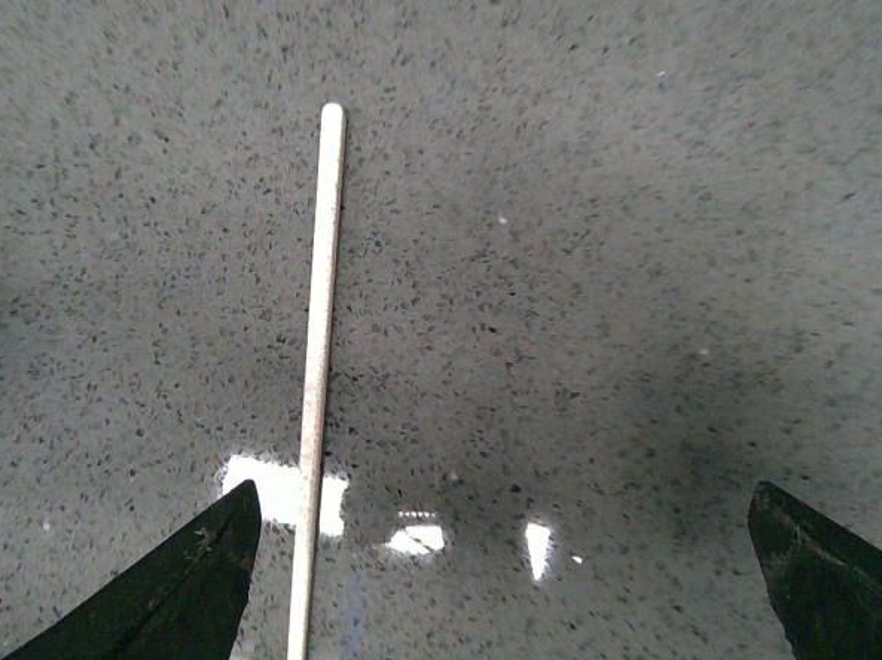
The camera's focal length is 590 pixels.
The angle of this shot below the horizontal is 84 degrees.
